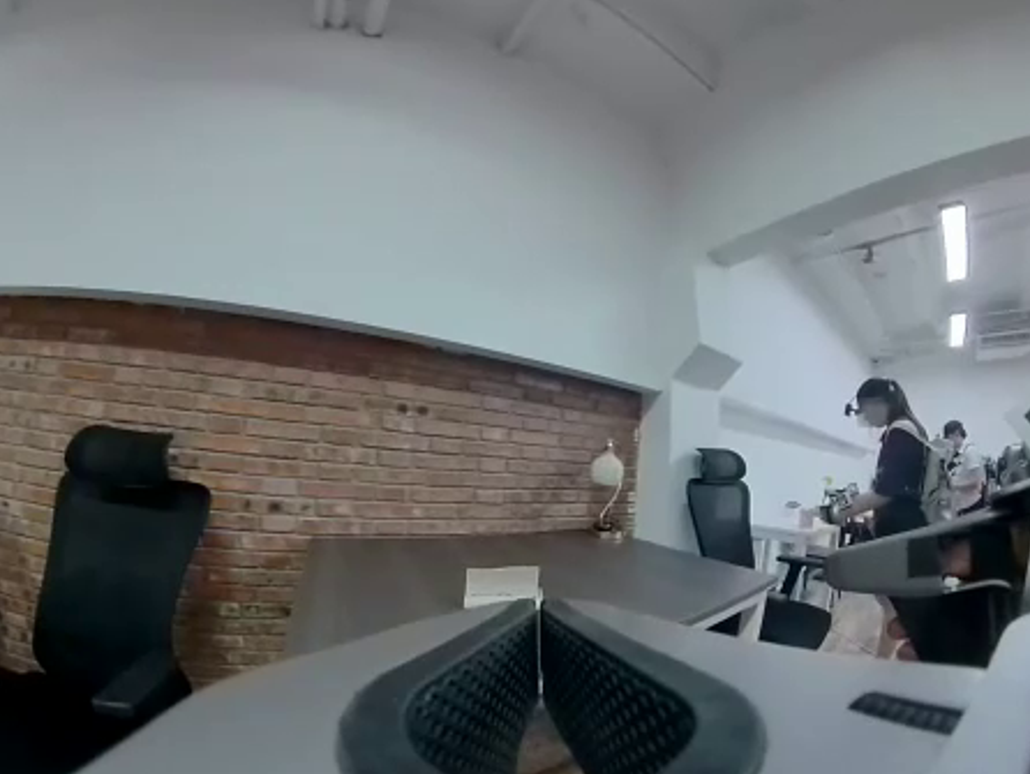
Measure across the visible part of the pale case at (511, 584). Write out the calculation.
Actual span ≈ 16.8 cm
Edge pixels: (464, 588), (540, 583)
Span in pixels = √((540 − 464)² + (588 − 583)²) = 76 px
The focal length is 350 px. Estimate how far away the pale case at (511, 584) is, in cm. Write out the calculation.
Distance = focal length × actual span / span in pixels = 350 × 16.8 / 76 = 77.4 cm
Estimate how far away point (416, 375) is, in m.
1.17
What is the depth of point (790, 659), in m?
0.06
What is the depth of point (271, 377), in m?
0.93
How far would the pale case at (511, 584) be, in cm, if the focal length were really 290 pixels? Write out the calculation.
Distance = focal length × actual span / span in pixels = 290 × 16.8 / 76 = 64.1 cm
